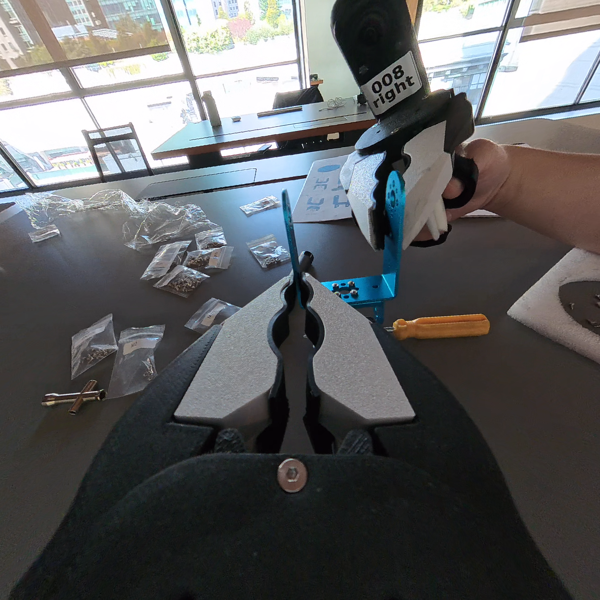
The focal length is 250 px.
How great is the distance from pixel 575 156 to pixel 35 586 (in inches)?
14.24

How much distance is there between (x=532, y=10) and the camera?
8.193ft

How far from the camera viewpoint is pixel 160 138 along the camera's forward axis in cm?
308.9

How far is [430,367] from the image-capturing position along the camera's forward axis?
186 millimetres

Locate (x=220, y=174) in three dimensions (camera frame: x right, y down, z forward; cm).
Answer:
(-18.4, -29.1, 58.2)

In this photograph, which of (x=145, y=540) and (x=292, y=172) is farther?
(x=292, y=172)

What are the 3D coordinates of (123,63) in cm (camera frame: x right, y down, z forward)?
(-181.7, -243.5, 259.3)

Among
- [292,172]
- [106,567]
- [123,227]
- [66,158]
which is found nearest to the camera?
[106,567]

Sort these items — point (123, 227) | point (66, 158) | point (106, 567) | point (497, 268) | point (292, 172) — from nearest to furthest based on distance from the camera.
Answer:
1. point (106, 567)
2. point (497, 268)
3. point (123, 227)
4. point (292, 172)
5. point (66, 158)

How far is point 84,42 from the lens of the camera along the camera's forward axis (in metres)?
2.458

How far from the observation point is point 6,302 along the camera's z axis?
1.010 ft

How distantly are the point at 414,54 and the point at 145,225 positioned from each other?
391 millimetres

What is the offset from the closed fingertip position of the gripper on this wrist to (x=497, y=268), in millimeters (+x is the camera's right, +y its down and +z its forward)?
(198, -17, 99)

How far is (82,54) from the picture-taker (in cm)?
251.1

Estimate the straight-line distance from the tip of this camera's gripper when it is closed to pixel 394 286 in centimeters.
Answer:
5.5

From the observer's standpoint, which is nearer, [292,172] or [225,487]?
[225,487]

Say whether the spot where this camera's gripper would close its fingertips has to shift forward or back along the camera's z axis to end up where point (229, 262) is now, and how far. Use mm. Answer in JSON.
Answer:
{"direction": "forward", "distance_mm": 162}

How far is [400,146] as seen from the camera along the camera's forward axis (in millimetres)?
192

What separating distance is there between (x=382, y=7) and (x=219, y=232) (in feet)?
0.938

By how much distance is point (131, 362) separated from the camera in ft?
0.715

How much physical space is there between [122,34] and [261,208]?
3567 millimetres

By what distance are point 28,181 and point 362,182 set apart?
4.866m

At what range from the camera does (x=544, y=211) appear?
0.223 m

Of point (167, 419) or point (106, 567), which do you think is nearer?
point (106, 567)

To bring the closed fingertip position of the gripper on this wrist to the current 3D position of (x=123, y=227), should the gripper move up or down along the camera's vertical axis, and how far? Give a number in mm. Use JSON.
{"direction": "up", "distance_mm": 108}

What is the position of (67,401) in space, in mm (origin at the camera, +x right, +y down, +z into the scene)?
(-180, 78, 195)

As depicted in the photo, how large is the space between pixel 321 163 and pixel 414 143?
1.397 ft
